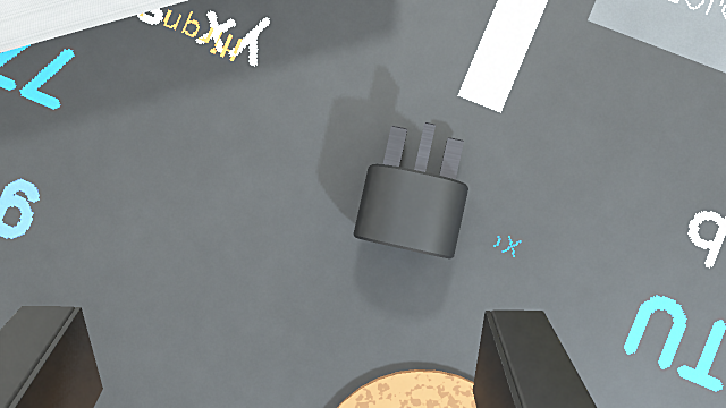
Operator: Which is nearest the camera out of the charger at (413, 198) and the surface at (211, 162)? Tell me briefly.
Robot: It's the charger at (413, 198).
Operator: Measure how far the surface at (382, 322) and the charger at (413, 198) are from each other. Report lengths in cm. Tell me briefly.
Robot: It's about 5.9 centimeters.
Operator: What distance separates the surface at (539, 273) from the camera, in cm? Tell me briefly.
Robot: It's about 22.2 centimeters away.
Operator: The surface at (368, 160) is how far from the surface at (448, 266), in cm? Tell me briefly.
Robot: That's roughly 5.3 centimeters.
